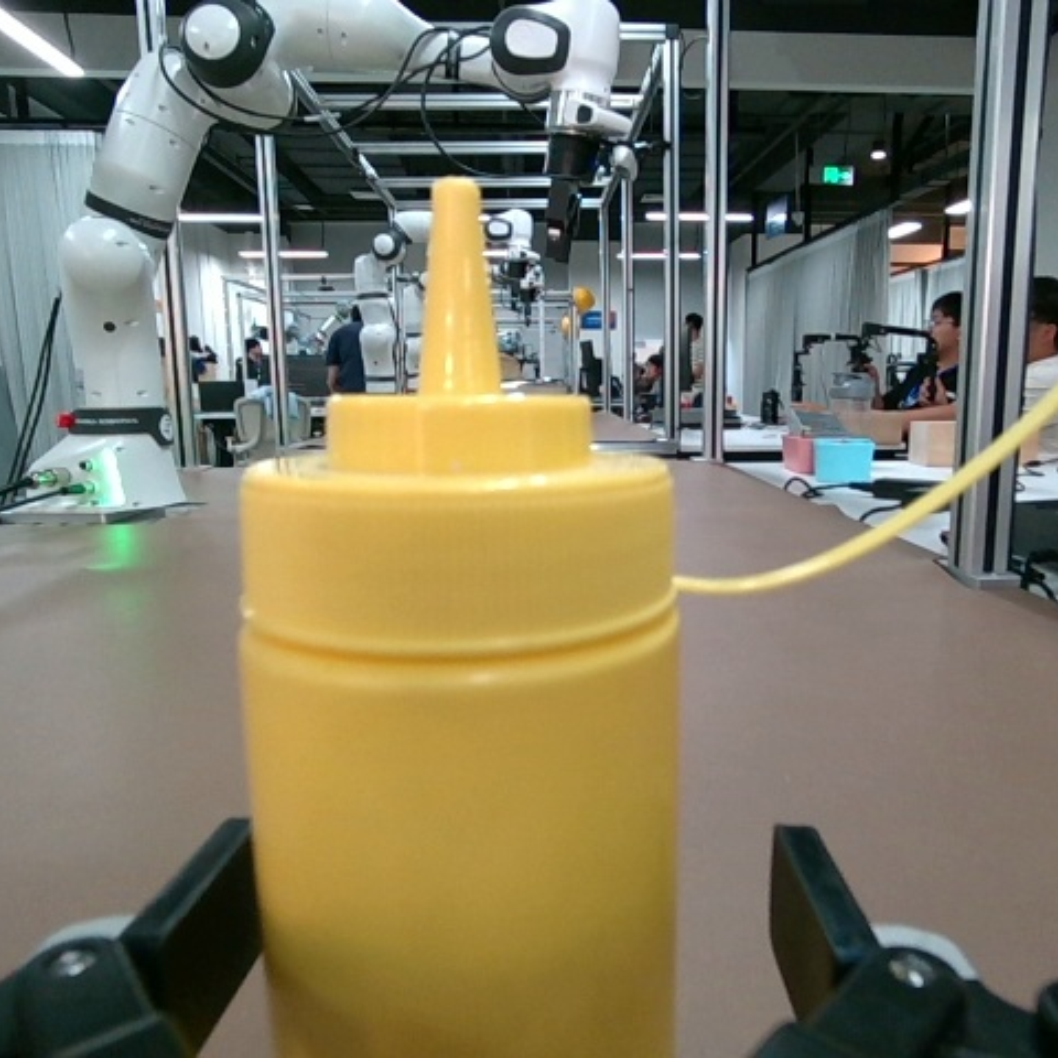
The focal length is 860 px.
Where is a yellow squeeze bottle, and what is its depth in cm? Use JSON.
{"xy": [459, 633], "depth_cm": 9.8}
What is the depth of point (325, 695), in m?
0.100
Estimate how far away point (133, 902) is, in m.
0.290
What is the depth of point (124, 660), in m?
0.552
